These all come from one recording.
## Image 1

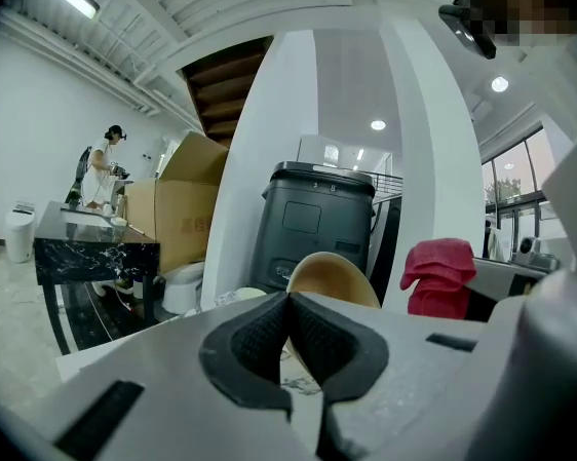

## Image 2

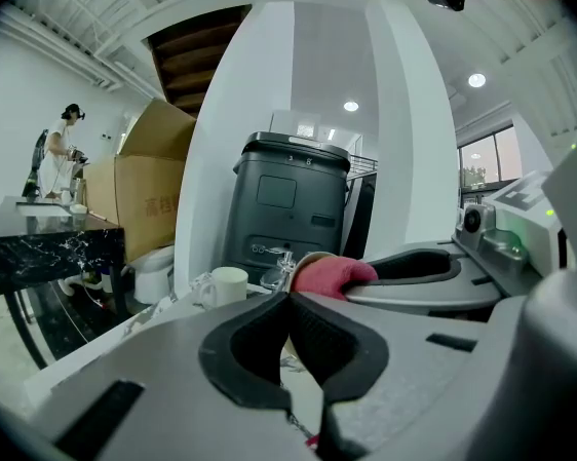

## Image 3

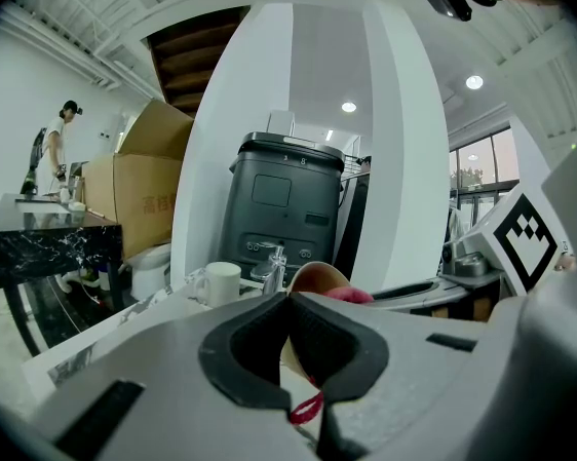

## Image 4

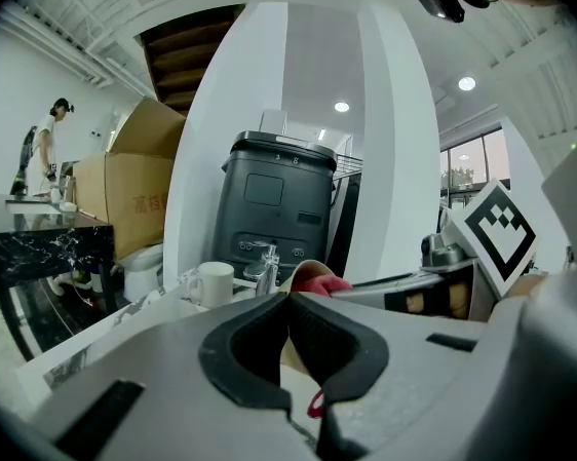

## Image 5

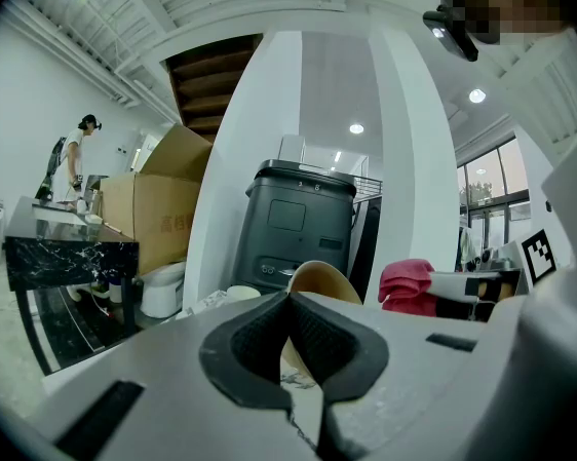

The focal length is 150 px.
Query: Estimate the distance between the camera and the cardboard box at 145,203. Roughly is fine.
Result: Its depth is about 53 cm.
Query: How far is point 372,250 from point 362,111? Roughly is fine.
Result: That's roughly 392 cm.
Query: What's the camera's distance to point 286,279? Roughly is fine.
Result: It's roughly 67 cm from the lens.
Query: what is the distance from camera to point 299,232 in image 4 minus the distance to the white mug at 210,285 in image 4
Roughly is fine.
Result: Looks like 37 cm.
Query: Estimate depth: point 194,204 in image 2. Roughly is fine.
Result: Approximately 63 cm.
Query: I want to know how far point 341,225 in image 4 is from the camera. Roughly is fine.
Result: 101 cm.
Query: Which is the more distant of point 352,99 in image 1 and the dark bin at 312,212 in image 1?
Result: That would be point 352,99 in image 1.
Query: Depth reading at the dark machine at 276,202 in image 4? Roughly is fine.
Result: I'd estimate 65 cm.
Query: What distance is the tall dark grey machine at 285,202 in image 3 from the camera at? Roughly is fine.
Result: About 65 cm from the camera.
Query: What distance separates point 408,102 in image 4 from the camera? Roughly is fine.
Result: About 36 cm.
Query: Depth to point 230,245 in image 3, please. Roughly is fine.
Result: It's about 67 cm away.
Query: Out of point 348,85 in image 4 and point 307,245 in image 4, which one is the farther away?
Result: It's point 348,85 in image 4.
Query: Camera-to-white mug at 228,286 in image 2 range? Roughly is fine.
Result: The depth is 31 cm.
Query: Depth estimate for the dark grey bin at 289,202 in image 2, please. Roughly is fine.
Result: Maybe 64 cm.
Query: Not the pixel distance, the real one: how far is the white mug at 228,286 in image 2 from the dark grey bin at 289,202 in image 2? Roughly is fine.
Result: Roughly 42 cm in a straight line.
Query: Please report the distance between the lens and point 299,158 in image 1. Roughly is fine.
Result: Point 299,158 in image 1 sits about 177 cm away.
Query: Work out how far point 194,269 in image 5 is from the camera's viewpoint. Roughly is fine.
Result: 69 cm or so.
